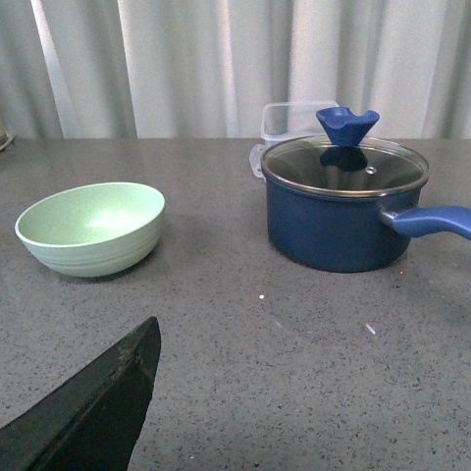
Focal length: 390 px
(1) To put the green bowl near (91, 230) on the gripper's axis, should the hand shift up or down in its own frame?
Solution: down
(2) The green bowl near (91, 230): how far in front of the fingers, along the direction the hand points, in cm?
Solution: roughly 30 centimeters
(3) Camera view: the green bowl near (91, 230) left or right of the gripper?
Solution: left
